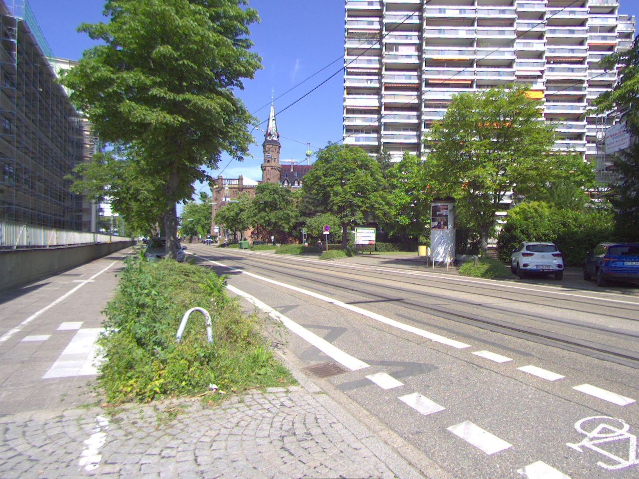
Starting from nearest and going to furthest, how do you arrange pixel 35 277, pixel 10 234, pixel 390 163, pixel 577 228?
pixel 10 234
pixel 35 277
pixel 577 228
pixel 390 163

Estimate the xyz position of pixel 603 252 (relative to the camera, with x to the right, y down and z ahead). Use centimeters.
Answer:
(1037, 44, 1376)

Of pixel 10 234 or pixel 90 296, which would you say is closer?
pixel 90 296

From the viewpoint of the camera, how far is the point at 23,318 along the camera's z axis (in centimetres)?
674

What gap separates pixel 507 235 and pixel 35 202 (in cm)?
5331

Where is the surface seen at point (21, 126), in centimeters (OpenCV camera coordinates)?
(-2984, -1089, 4149)

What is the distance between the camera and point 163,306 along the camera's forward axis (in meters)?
6.01

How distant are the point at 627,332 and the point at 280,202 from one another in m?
57.5

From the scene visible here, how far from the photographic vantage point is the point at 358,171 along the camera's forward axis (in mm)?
35396

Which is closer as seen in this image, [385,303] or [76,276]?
[385,303]

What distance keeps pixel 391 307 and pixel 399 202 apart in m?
38.1

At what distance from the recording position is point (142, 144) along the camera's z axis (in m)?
12.5

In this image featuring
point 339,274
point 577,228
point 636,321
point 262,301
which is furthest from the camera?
point 577,228

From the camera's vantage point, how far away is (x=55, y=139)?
5535 centimetres

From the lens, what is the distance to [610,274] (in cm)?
1359

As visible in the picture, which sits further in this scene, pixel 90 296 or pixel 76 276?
pixel 76 276

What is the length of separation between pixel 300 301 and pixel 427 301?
305 centimetres

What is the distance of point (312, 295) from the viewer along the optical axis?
10.4 meters

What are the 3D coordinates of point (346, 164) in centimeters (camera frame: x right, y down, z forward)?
(247, -659, 3585)

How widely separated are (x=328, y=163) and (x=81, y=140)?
49.5m

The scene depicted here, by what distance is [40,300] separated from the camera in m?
8.76

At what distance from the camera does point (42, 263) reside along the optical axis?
1440cm

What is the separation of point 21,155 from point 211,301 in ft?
160
